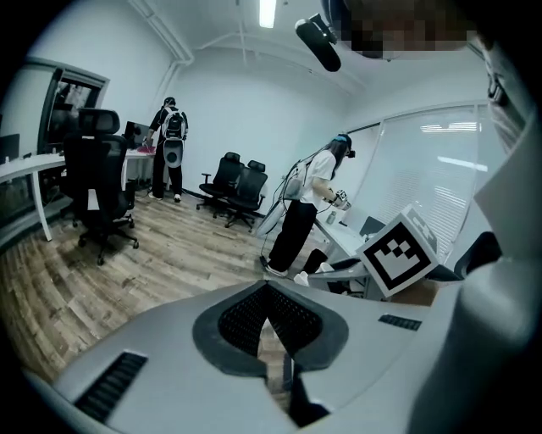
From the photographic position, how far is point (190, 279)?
0.944 metres

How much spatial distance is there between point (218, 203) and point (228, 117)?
5.707ft

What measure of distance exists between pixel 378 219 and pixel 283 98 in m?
2.619

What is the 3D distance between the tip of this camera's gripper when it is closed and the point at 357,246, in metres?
1.077

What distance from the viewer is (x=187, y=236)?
55.55 inches

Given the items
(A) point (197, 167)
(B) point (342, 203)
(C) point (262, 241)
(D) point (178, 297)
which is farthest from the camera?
(A) point (197, 167)

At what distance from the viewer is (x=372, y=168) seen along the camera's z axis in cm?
133.1

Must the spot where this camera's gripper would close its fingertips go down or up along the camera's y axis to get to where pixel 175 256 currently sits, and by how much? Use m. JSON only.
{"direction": "down", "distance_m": 0.343}

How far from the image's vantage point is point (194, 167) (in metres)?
2.354

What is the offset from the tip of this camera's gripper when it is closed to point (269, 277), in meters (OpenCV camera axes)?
(0.007, 0.632, 1.244)

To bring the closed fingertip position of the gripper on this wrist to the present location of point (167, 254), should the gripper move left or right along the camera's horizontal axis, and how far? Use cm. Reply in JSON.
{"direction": "left", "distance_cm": 101.3}

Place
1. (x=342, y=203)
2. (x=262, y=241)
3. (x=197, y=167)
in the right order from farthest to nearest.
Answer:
(x=197, y=167), (x=262, y=241), (x=342, y=203)

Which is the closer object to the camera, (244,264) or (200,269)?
(200,269)

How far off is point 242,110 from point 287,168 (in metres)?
1.447

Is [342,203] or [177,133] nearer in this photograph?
[342,203]

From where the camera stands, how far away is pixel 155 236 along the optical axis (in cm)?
115.6

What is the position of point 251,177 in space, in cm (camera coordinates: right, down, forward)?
(-32.6, -73.8, 232.8)

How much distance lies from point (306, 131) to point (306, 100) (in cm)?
68.3

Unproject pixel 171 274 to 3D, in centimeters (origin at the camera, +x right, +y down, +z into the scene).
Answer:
(-84.0, 49.9, 89.5)

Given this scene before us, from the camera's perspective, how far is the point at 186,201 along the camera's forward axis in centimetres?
225.1

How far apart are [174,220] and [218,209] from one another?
95.1cm

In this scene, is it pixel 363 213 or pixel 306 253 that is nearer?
pixel 363 213

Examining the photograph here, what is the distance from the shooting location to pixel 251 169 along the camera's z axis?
234.0 centimetres

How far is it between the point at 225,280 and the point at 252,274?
31.3cm

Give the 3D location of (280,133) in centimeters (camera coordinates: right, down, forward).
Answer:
(23.8, -160.9, 220.1)

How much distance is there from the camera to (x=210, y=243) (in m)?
1.486

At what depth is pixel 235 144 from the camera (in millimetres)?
2245
